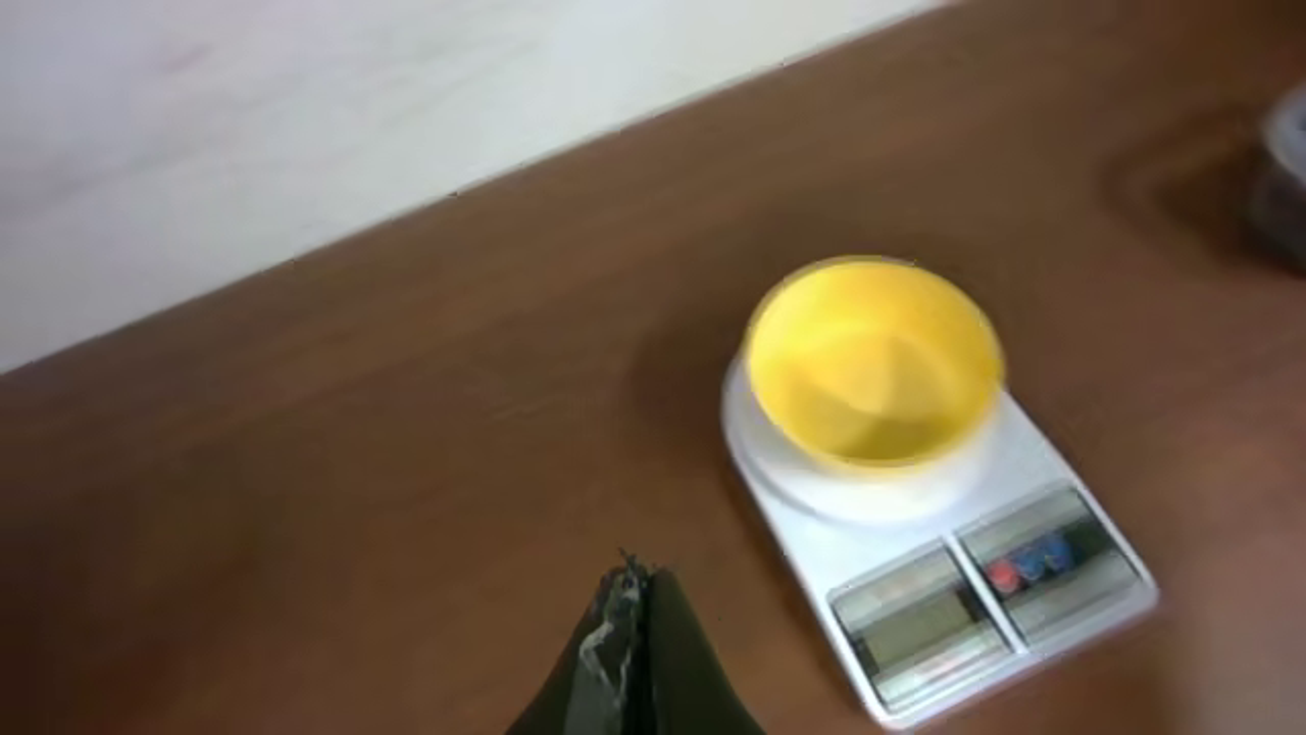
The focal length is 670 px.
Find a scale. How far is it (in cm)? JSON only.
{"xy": [972, 570], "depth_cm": 32.4}
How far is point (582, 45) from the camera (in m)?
0.508
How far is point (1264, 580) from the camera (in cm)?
32.1
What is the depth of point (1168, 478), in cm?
35.3
